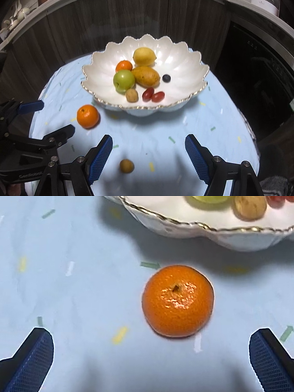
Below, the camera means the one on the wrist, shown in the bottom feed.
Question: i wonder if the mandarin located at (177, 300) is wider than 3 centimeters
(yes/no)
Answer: yes

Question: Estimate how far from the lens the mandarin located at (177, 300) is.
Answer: About 16.6 centimeters.

